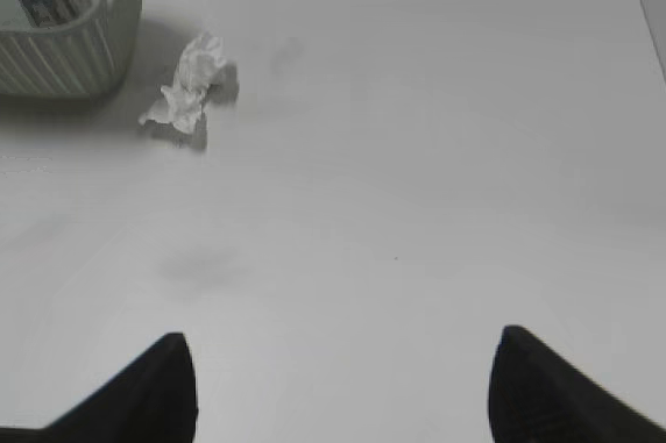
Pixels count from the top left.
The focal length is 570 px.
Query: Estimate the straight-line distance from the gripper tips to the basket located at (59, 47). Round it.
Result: 37 centimeters.
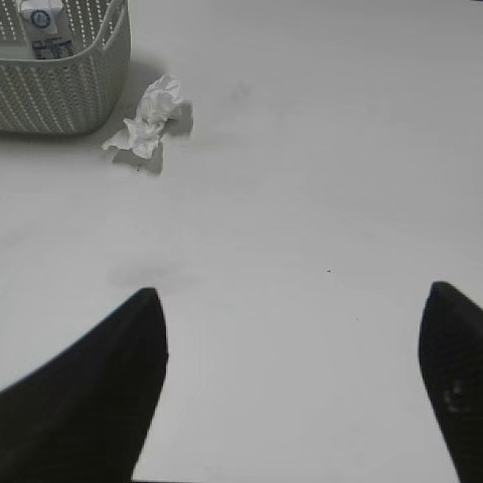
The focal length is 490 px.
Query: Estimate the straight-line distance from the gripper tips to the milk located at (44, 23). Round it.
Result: 41 centimeters.
